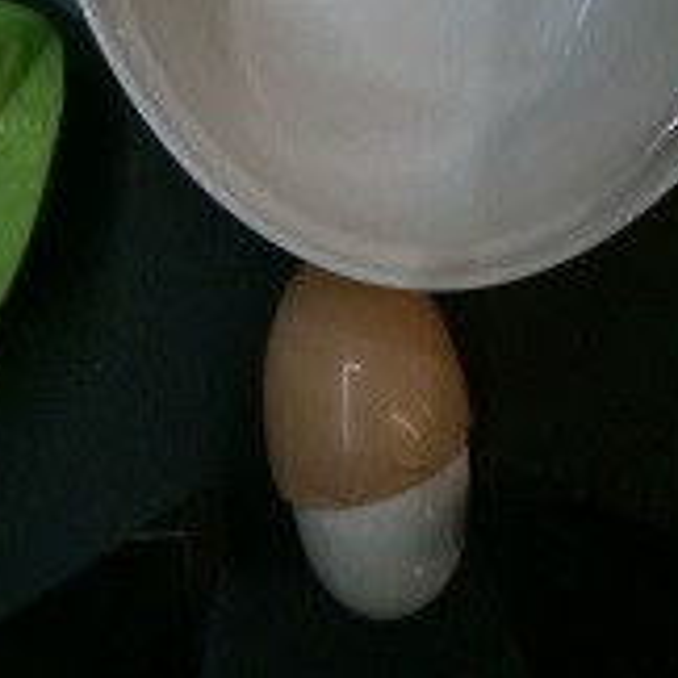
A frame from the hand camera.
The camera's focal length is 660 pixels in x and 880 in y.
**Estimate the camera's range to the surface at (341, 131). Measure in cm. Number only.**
15.1

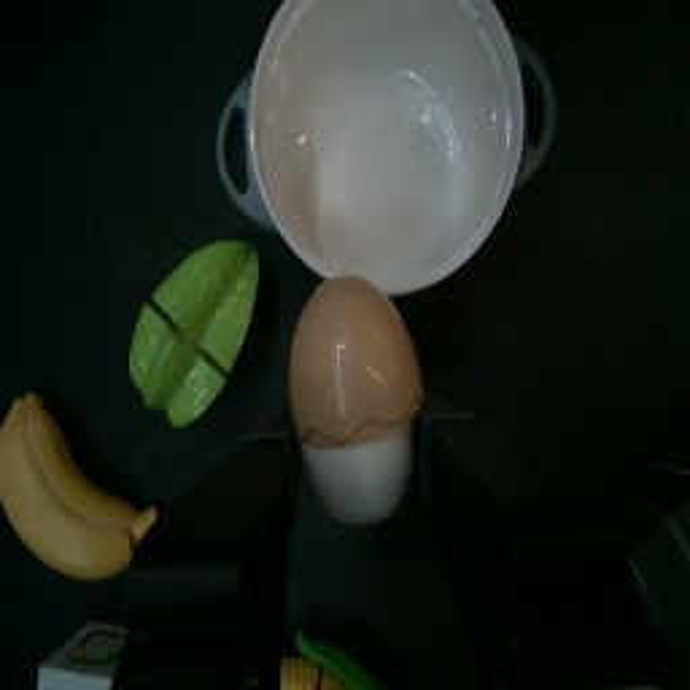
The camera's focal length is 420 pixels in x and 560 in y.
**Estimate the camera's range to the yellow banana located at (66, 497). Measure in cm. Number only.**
20.9

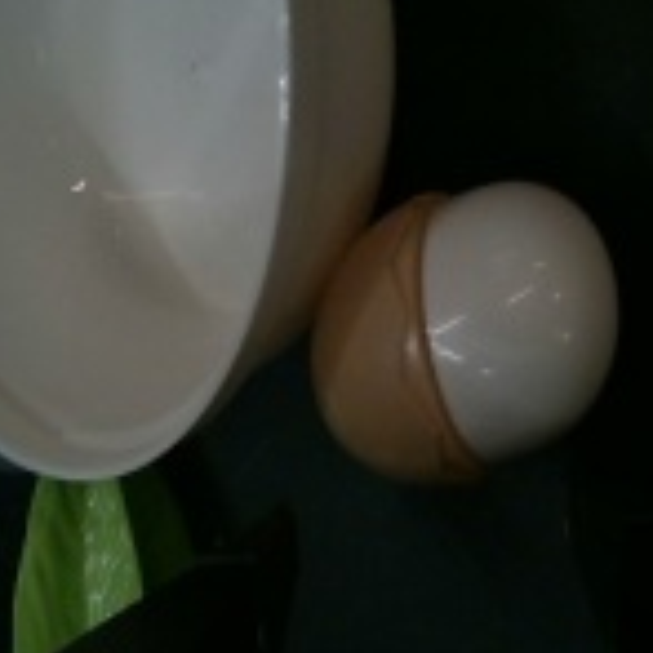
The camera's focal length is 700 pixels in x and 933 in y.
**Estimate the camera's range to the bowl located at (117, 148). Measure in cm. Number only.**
19.9

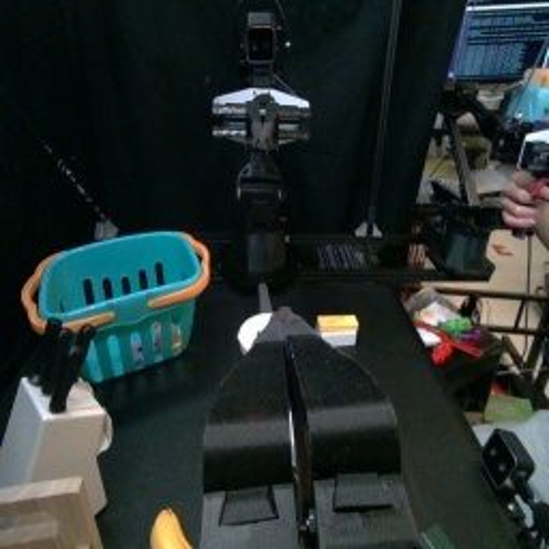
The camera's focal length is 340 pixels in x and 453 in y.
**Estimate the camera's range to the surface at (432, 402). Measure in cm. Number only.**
51.7

